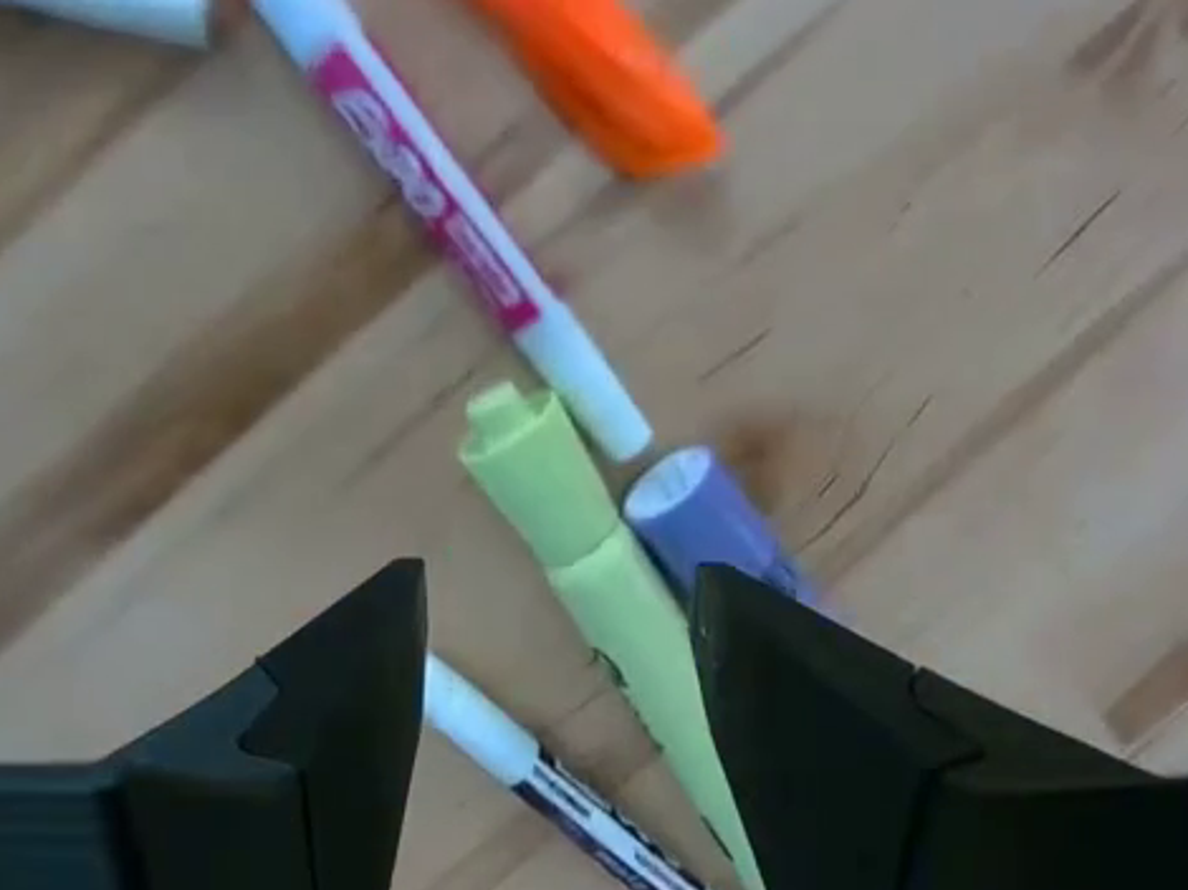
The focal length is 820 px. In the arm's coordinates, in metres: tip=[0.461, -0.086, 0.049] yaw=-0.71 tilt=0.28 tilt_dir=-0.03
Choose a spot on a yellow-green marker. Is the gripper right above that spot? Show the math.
Yellow-green marker: at (554, 494)
Going straight down, the gripper lands at: (525, 551)
Offset right in the picture ≈ 0.004 m
Offset up in the picture ≈ 0.010 m
Picture right, in the arm's axes = (cos(yaw), sin(yaw)) = (cos(-0.71), sin(-0.71)) = (0.758, -0.652)
Picture up, in the arm's axes = (-sin(yaw), cos(yaw)) = (0.652, 0.758)
Move = offset right * picture right + offset up * picture up = 0.004 * (0.758, -0.652) + 0.010 * (0.652, 0.758) = (0.010, 0.005) m
New position = tip + move = (0.461, -0.086) + (0.010, 0.005) = (0.471, -0.081) m
Length of the move = sqrt(0.010^2 + 0.005^2) = 0.011 m
Lined up (within 0.02 m)? 0.011 < 0.02, so yes
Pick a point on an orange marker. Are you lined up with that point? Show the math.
Orange marker: at (607, 92)
Going straight down, the gripper lands at: (525, 551)
Offset right in the picture ≈ 0.013 m
Offset up in the picture ≈ 0.072 m
Picture right, in the arm's axes = (cos(yaw), sin(yaw)) = (cos(-0.71), sin(-0.71)) = (0.758, -0.652)
Picture up, in the arm's axes = (-sin(yaw), cos(yaw)) = (0.652, 0.758)
Move = offset right * picture right + offset up * picture up = 0.013 * (0.758, -0.652) + 0.072 * (0.652, 0.758) = (0.057, 0.046) m
New position = tip + move = (0.461, -0.086) + (0.057, 0.046) = (0.518, -0.040) m
Length of the move = sqrt(0.057^2 + 0.046^2) = 0.073 m
Lined up (within 0.02 m)? 0.073 >= 0.02, so no
